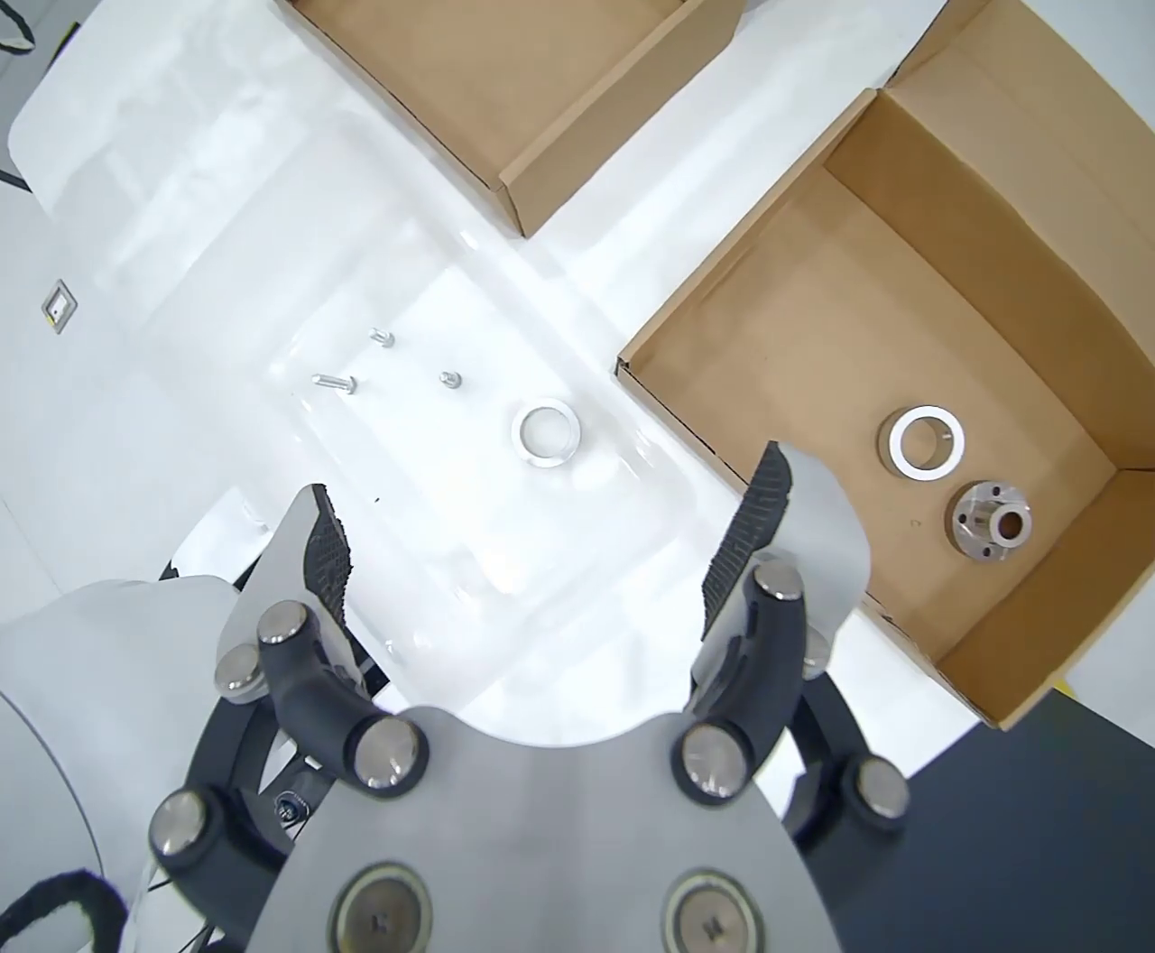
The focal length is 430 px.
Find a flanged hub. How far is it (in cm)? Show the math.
Location: (991, 522)
Edges: (962, 493), (1015, 549)
Apparent size = √((1015 − 962)² + (549 − 493)²) = 77 px
Actual size ≈ 4.8 cm
Depth = focal length × actual size ÷ apparent size = 430 × 4.8 ÷ 77 = 26.8 cm
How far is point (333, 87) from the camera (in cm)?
32.4
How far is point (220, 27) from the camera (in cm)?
32.7
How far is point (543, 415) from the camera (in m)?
0.322
